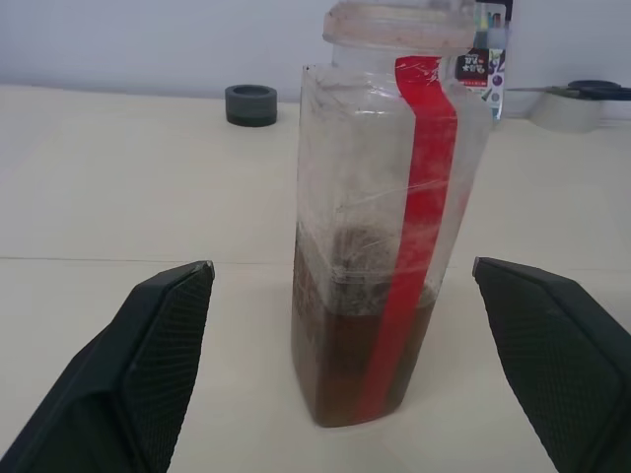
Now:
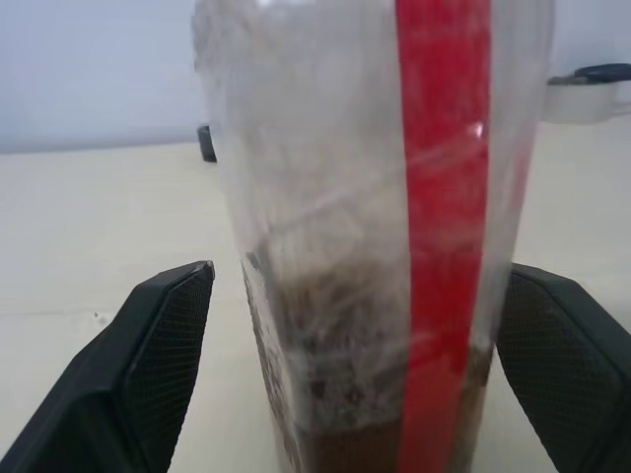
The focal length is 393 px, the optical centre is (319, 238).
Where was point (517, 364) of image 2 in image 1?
on the gripper
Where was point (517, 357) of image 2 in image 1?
on the gripper
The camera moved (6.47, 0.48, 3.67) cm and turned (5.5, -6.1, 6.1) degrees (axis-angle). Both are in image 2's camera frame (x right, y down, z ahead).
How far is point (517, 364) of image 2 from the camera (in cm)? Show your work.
Match in image 1: it moves with the camera, so can't triangulate
Depth by eye ≈ 8.0 cm
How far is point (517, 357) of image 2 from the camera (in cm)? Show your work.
Match in image 1: it moves with the camera, so can't triangulate
Depth by eye ≈ 8.0 cm
